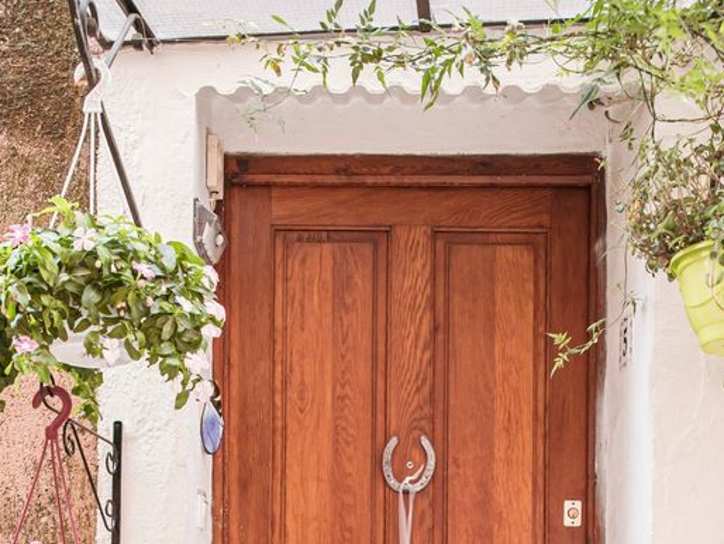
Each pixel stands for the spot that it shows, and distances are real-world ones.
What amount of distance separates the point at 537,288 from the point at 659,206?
1.03m

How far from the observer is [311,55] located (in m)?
2.91

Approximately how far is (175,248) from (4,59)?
48.9 inches

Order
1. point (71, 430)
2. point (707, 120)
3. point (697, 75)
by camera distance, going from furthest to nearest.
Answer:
1. point (71, 430)
2. point (707, 120)
3. point (697, 75)

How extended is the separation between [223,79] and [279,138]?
1.20ft

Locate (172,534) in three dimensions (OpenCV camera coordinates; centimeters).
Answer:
(-47, 66, 312)

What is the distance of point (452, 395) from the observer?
353cm

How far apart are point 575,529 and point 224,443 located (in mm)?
1014

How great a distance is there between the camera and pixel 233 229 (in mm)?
3600

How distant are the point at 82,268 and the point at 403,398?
1.40 metres

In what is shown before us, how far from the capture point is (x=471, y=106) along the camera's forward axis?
11.2 feet

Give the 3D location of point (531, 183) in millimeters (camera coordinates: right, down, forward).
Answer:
(480, -249, 3544)

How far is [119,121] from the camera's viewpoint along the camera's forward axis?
10.7ft

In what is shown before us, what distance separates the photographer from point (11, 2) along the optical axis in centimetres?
346

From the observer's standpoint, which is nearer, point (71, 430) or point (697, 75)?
point (697, 75)

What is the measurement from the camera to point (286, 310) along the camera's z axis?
3.58m

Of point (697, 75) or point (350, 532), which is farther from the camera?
point (350, 532)

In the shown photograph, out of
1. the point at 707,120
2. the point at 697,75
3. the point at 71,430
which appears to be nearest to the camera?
the point at 697,75

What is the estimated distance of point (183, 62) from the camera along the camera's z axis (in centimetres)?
325

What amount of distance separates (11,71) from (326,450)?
53.4 inches

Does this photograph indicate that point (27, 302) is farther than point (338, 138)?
No

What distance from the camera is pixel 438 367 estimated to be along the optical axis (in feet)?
11.6

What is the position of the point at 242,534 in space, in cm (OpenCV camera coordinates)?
(-34, 74, 351)
